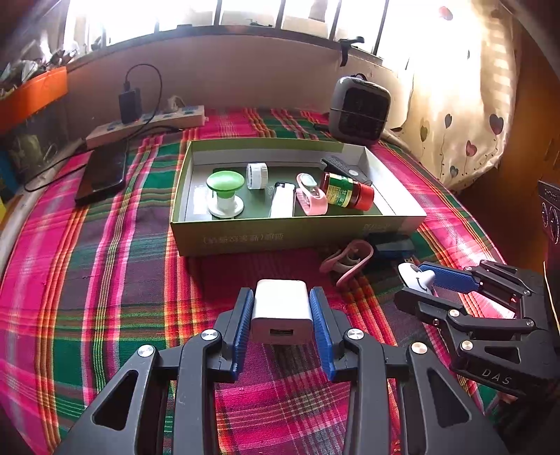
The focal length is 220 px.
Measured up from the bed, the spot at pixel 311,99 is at 3.7 centimetres.
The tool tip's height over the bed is 2.0 centimetres.
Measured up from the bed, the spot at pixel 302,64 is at 13.0 centimetres.
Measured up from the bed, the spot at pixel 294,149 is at 2.2 centimetres.
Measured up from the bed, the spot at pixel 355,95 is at 9.8 centimetres.
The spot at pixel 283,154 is 1.5 centimetres above the bed.
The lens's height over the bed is 13.9 centimetres.
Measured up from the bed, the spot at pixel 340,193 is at 2.4 centimetres.
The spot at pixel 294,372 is 0.0 centimetres above the bed.
